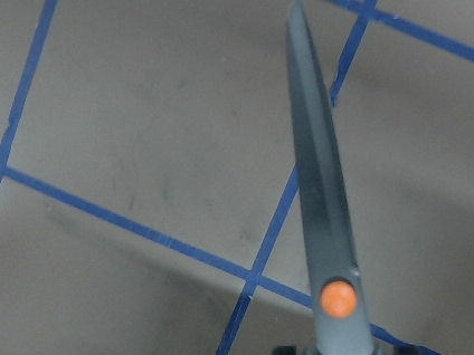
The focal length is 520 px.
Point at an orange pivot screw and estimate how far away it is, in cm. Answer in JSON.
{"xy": [338, 294], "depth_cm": 14.4}
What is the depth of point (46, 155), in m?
0.44
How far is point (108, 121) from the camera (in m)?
0.43
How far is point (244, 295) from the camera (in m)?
0.45
